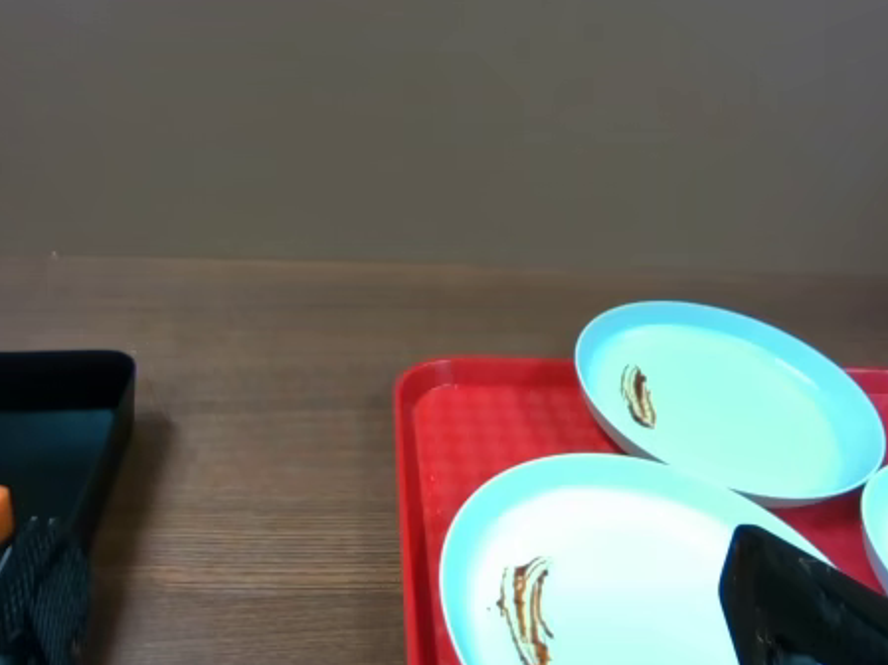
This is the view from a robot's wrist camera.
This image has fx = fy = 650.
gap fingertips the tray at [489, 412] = 31 cm
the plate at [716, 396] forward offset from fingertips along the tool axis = 29 cm
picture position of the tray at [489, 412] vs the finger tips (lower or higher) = higher
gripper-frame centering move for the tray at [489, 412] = 5 cm right, then 15 cm down
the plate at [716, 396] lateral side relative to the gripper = right
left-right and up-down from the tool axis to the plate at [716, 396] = 20 cm right, then 15 cm down
